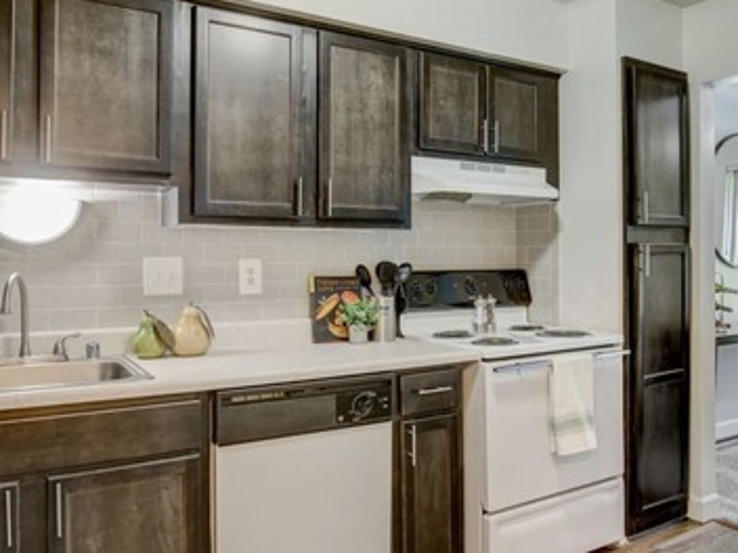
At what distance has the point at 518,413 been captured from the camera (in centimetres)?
248

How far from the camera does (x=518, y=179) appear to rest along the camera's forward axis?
291 cm

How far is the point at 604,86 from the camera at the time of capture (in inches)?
114

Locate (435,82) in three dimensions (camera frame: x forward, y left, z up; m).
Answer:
(2.70, -0.30, 0.87)

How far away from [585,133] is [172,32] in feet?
6.47

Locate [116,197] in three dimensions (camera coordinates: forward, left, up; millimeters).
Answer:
(2274, 945, 298)

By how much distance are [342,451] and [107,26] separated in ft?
5.43

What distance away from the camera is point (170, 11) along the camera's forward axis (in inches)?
83.1

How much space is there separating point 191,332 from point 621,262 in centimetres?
195

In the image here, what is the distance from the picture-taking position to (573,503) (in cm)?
265

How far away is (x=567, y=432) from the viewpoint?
256cm

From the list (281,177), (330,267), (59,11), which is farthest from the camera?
(330,267)

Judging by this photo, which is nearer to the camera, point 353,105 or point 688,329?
point 353,105

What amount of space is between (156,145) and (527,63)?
1831 millimetres

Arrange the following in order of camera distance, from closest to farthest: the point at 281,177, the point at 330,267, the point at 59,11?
the point at 59,11
the point at 281,177
the point at 330,267

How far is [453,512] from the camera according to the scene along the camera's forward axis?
246 cm

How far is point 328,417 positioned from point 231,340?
611 millimetres

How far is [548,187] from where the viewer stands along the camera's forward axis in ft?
9.85

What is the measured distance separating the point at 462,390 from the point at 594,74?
1.68m

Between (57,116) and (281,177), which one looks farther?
(281,177)

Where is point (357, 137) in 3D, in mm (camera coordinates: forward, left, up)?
(2497, 48, 579)

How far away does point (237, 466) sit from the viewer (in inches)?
78.1

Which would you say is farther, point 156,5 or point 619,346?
point 619,346
